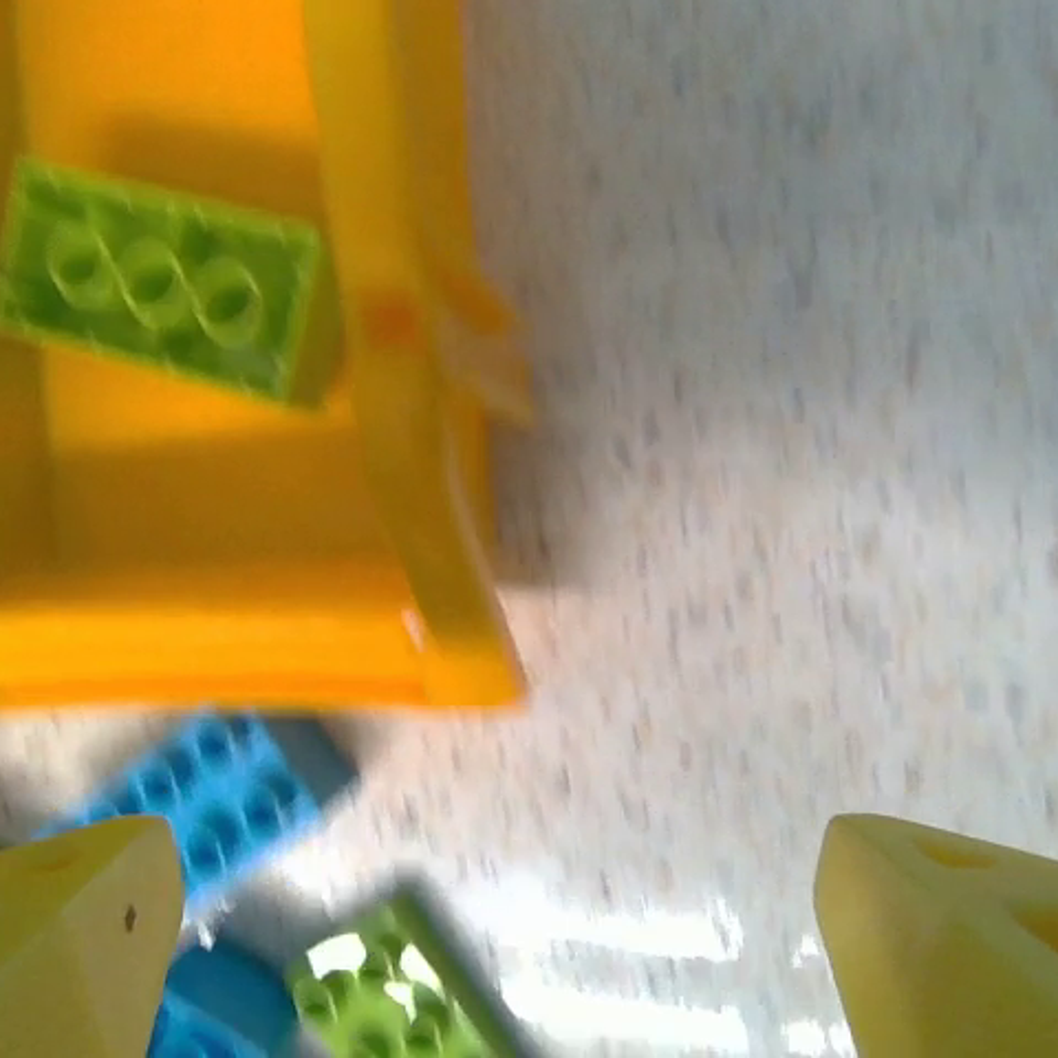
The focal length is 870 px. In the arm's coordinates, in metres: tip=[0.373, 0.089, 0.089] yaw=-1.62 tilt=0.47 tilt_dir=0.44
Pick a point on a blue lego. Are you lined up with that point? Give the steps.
Blue lego: pixel (239, 783)
Spot straight below the gripper: (589, 695)
Offset right in the picture ≈ -0.066 m
Offset up in the picture ≈ -0.016 m
Picture right, in the arm's axes = (cos(yaw), sin(yaw)) = (cos(-1.62), sin(-1.62)) = (-0.049, -0.999)
Picture up, in the arm's axes = (-sin(yaw), cos(yaw)) = (0.999, -0.049)
Move = offset right · picture right + offset up · picture up = -0.066 · (-0.049, -0.999) + (-0.016) · (0.999, -0.049) = (-0.013, 0.067) m
New position = tip + move = (0.373, 0.089) + (-0.013, 0.067) = (0.360, 0.156) m
Length of the move = √((-0.013)² + 0.067²) = 0.068 m
Lined up (within 0.02 m)? 0.068 ≥ 0.02, so no
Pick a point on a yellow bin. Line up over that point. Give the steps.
Yellow bin: pixel (18, 523)
Spot straight below the gripper: (589, 695)
Offset right in the picture ≈ -0.119 m
Offset up in the picture ≈ 0.035 m
Picture right, in the arm's axes = (cos(yaw), sin(yaw)) = (cos(-1.62), sin(-1.62)) = (-0.049, -0.999)
Picture up, in the arm's axes = (-sin(yaw), cos(yaw)) = (0.999, -0.049)
Move = offset right · picture right + offset up · picture up = -0.119 · (-0.049, -0.999) + 0.035 · (0.999, -0.049) = (0.041, 0.117) m
New position = tip + move = (0.373, 0.089) + (0.041, 0.117) = (0.414, 0.206) m
Length of the move = √(0.041² + 0.117²) = 0.124 m
Already lined up (within 0.02 m)? 0.124 ≥ 0.02, so no
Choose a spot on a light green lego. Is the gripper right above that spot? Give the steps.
Light green lego: pixel (380, 990)
Spot straight below the gripper: (589, 695)
Offset right in the picture ≈ -0.042 m
Offset up in the picture ≈ -0.061 m
Picture right, in the arm's axes = (cos(yaw), sin(yaw)) = (cos(-1.62), sin(-1.62)) = (-0.049, -0.999)
Picture up, in the arm's axes = (-sin(yaw), cos(yaw)) = (0.999, -0.049)
Move = offset right · picture right + offset up · picture up = -0.042 · (-0.049, -0.999) + (-0.061) · (0.999, -0.049) = (-0.059, 0.045) m
New position = tip + move = (0.373, 0.089) + (-0.059, 0.045) = (0.314, 0.134) m
Length of the move = √((-0.059)² + 0.045²) = 0.074 m
Lined up (within 0.02 m)? 0.074 ≥ 0.02, so no
